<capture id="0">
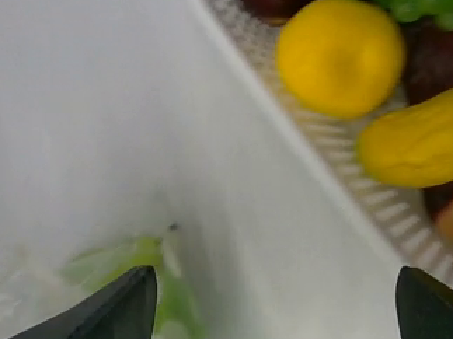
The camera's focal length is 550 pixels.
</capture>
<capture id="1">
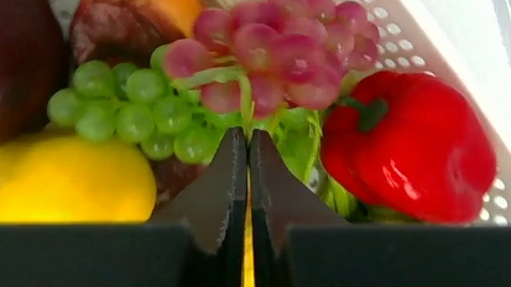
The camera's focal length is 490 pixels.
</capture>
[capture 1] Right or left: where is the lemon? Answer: left
